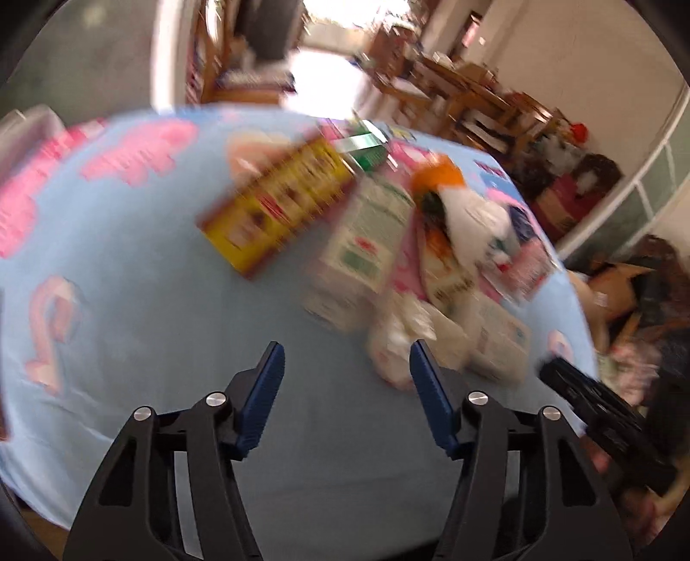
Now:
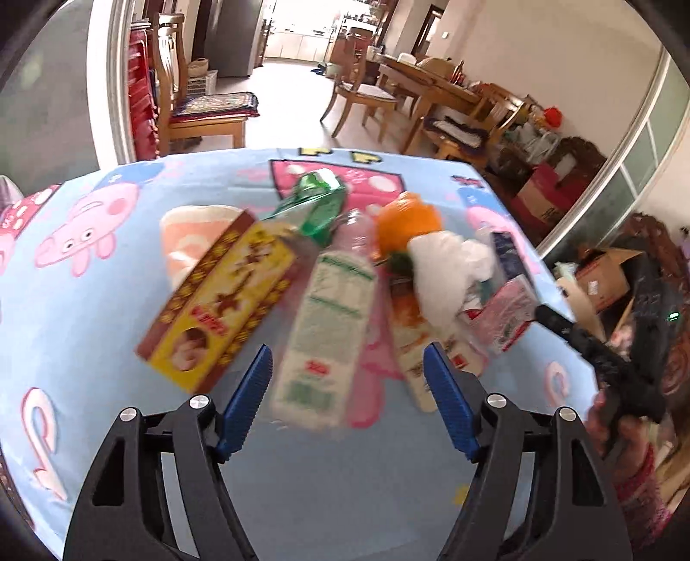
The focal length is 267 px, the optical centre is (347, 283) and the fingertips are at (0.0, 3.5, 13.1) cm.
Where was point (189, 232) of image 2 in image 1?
[254, 149]
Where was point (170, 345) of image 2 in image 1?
[232, 222]
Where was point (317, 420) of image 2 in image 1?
[362, 282]
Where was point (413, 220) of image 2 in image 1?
[445, 174]
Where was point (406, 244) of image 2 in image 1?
[438, 189]
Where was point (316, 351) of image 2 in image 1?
[367, 234]
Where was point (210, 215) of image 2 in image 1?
[274, 139]
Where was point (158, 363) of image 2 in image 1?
[217, 238]
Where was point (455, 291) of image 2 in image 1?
[477, 237]
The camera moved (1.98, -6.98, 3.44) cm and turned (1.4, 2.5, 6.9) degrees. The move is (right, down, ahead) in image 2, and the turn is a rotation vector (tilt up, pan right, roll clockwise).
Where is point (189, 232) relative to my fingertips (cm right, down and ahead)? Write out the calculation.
Same point in image 1: (254, 149)
Lens distortion: too large to triangulate
Depth ≈ 19.5 cm
Right of the camera ≈ -13.4 cm
Down from the camera ≈ -4.4 cm
From the fingertips = (right, down, depth) - fingertips = (-13.4, -4.4, 19.5) - (0.0, 3.5, 13.1) = (-13.4, -7.9, 6.4) cm
Is that point where the fingertips would close? no
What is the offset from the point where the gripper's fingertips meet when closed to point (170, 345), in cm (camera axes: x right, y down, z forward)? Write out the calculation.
Same point in image 1: (232, 222)
Lens distortion: too large to triangulate
Depth ≈ 14.1 cm
Right of the camera ≈ -11.4 cm
Down from the camera ≈ 4.0 cm
From the fingertips = (right, down, depth) - fingertips = (-11.4, 4.0, 14.1) - (0.0, 3.5, 13.1) = (-11.4, 0.5, 1.0) cm
Is that point where the fingertips would close? no
